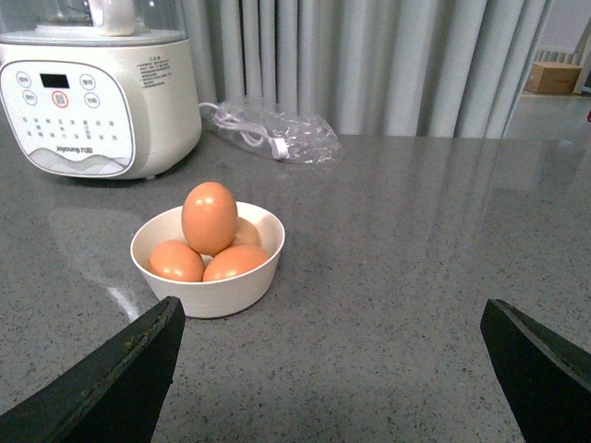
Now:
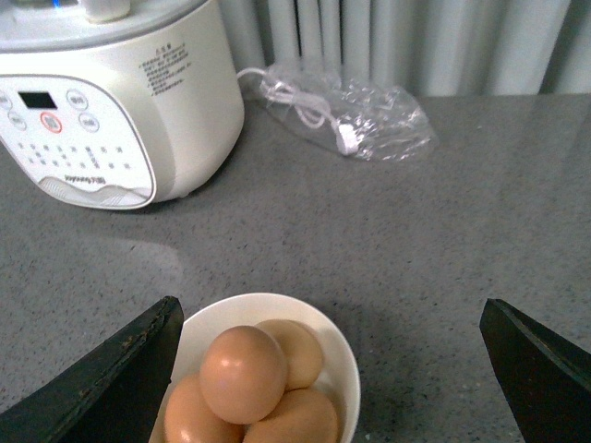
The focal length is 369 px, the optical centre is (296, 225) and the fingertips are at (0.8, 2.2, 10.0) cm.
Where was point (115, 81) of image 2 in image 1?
[119, 71]
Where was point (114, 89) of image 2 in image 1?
[118, 76]
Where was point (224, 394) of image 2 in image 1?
[198, 224]
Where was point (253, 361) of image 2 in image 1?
[217, 201]
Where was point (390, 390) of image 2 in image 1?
[306, 267]
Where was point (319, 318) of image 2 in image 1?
[261, 212]
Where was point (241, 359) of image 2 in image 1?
[210, 198]
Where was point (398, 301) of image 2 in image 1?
[314, 227]
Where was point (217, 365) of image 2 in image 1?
[194, 205]
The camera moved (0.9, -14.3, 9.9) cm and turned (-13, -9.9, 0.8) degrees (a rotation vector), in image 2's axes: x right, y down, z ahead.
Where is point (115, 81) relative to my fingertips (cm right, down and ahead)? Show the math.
Match in image 1: (119, 71)
Lens distortion: small
Without the rotation = (119, 71) rotated by (13, 9.9, -0.8) degrees = (173, -22)
Disparity in y = -22 - 81 = -103 px
Pixels from centre = -22 - 225 = -247 px
Depth = (focal length * move down - pixels from centre * move ahead) / disparity = (369 * (-14.3) - (-247) * 9.9) / (-103) = (-5276.7 - (-2445.3)) / (-103) = -2831.4 / (-103) = 27.5 cm
Right of the camera ~ -13.6 cm
Down from the camera ~ -10.9 cm
From the fingertips = (right, down, depth) - fingertips = (-13.6, -10.9, 27.5) - (0.8, 2.2, 10.0) = (-14.4, -13.1, 17.5) cm
Would closing now pinch that exact spot? no
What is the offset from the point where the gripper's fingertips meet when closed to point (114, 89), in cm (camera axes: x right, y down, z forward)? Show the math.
Match in image 1: (118, 76)
Lens distortion: small
Without the rotation = (118, 76) rotated by (13, 9.9, -0.8) degrees = (172, -16)
Disparity in y = -16 - 89 = -105 px
Pixels from centre = -16 - 225 = -241 px
Depth = (focal length * move down - pixels from centre * move ahead) / disparity = (369 * (-14.3) - (-241) * 9.9) / (-105) = (-5276.7 - (-2385.9)) / (-105) = -2890.8 / (-105) = 27.5 cm
Right of the camera ~ -13.7 cm
Down from the camera ~ -10.3 cm
From the fingertips = (right, down, depth) - fingertips = (-13.7, -10.3, 27.5) - (0.8, 2.2, 10.0) = (-14.5, -12.5, 17.5) cm
Would closing now pinch that exact spot? no
